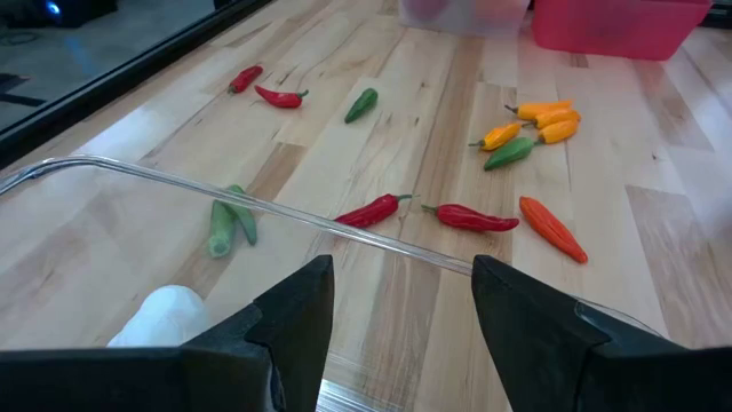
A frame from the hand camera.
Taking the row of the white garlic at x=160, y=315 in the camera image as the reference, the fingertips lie above it.
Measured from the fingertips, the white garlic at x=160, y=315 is 11 cm away.
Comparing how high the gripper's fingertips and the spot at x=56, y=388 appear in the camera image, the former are higher.
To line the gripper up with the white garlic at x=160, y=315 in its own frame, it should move 10 cm left and 4 cm down.
